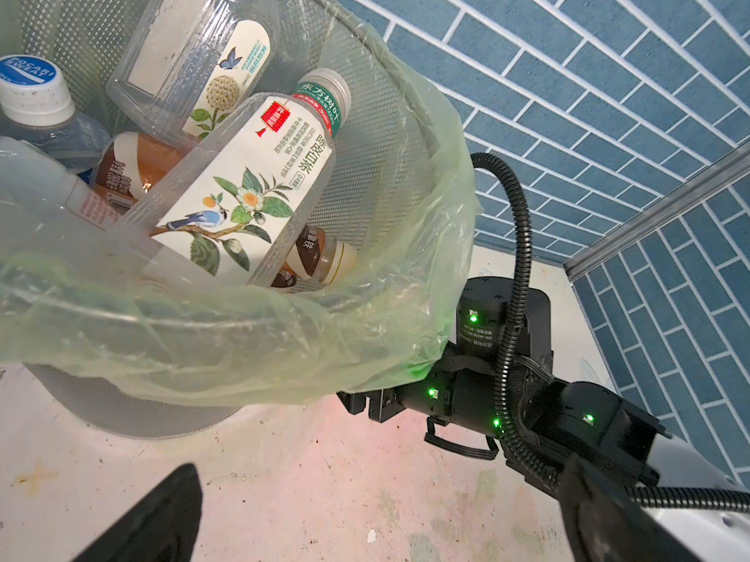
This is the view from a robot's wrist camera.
Input: As the camera sees it, are both 'the gripper isn't left of the white bottle located at (205, 37)' and 'the white bottle located at (205, 37) isn't right of the gripper' true? Format: JSON
Output: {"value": "yes"}
Input: If I flick the white bottle located at (205, 37) sideways toward whichever left-or-right border of the image is farthest, does it go right or left? Format: JSON
Output: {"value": "right"}
